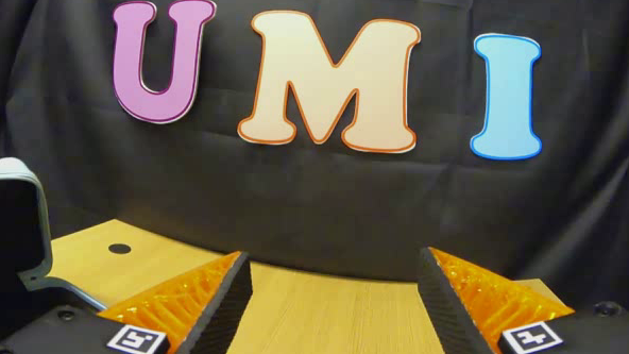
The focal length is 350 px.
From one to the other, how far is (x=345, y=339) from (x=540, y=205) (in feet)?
1.834

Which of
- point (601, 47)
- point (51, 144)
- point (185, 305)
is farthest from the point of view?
point (51, 144)

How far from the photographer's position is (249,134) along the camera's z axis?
0.698 m

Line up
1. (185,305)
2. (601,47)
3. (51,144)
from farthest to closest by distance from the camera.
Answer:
(51,144) → (601,47) → (185,305)

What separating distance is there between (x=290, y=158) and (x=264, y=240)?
235mm

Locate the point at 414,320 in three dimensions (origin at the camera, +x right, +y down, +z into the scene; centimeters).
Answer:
(19.2, 34.4, 62.0)

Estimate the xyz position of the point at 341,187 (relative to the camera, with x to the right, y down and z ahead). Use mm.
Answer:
(57, 27, 719)

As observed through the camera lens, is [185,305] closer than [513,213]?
Yes

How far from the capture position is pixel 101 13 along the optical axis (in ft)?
2.236

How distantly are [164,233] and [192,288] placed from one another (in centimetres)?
79.2

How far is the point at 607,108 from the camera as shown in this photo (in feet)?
2.098

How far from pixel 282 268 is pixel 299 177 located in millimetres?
271

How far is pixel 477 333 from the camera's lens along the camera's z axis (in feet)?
0.285

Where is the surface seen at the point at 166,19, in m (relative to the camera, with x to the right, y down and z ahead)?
(-0.365, -0.400, 0.670)

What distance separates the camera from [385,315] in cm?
63.9

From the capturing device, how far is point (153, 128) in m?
0.718

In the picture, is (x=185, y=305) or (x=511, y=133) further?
(x=511, y=133)

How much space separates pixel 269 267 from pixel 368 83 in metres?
0.535

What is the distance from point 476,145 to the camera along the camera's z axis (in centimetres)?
67.2

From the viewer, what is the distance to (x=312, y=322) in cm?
60.6

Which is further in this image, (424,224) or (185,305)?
(424,224)

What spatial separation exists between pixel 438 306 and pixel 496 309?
30 millimetres

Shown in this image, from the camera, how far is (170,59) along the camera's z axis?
0.688 m
